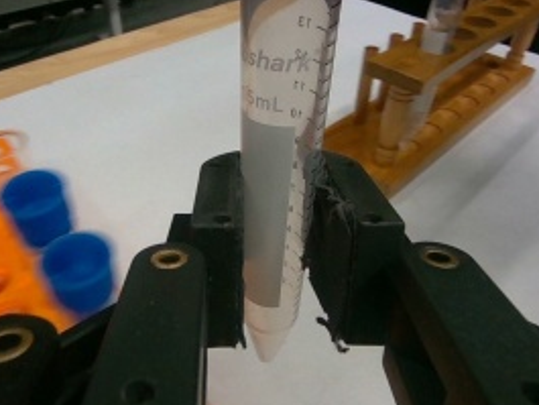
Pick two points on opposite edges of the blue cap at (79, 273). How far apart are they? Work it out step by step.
Actual size: about 1.4 cm
Opposite edges: (45, 273), (112, 273)
Size in pixels = 112 - 45 = 67 px
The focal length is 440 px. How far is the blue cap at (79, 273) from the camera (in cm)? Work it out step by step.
Depth = focal length * actual size / size in pixels = 440 * 1.4 / 67 = 9.2 cm
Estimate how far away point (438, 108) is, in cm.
33.9
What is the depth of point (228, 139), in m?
0.330
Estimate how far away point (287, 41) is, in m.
0.062
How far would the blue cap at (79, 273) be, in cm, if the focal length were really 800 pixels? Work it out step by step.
Depth = focal length * actual size / size in pixels = 800 * 1.4 / 67 = 16.7 cm
